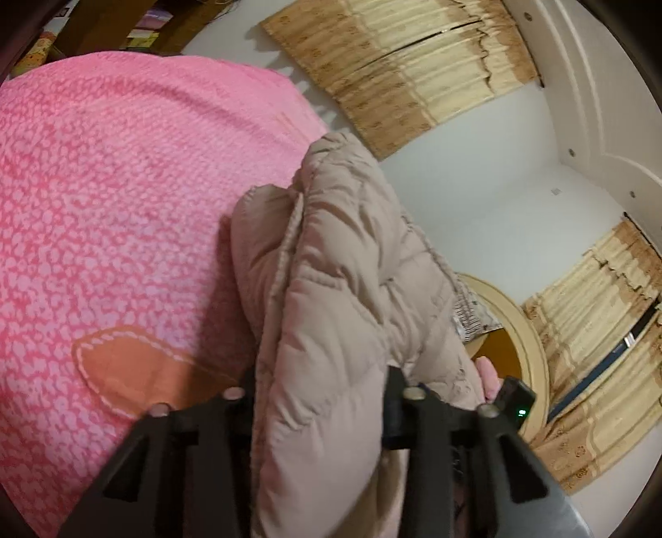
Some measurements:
### Which is at a greater distance from the camera, the spot at pixel 268,369 or the spot at pixel 300,69? Use a full sentence.
In terms of distance to the camera, between the spot at pixel 268,369 and the spot at pixel 300,69 the larger belongs to the spot at pixel 300,69.

### Please tell me the depth of the spot at pixel 379,75 as seen from the camera. Give it in millimeters. Use a full sentence.
Along the camera's viewing axis, the spot at pixel 379,75 is 1337 millimeters out.

### How far is the spot at pixel 310,234 to the spot at pixel 300,69 (millimeters)? Use a full sentence.
distance from the spot at pixel 310,234 to the spot at pixel 300,69 is roughly 1969 millimeters

### Depth reading at the spot at pixel 263,172 (millimeters)? Use a full sentence.
The range from the camera to the spot at pixel 263,172 is 221 millimeters.

### Guess how far the spot at pixel 310,234 is from the lens. Give it in millimeters. Use a full sentence.
The z-distance from the camera to the spot at pixel 310,234 is 96 millimeters.

### What is the depth value of the spot at pixel 146,122 (millimeters)? Use a full sentence.
The z-distance from the camera to the spot at pixel 146,122 is 116 millimeters.

### Work out how far the spot at pixel 146,122 is from the spot at pixel 379,75. Give it in millimeters. Use a full sentence.
As the crow flies, the spot at pixel 146,122 to the spot at pixel 379,75 is 1911 millimeters.

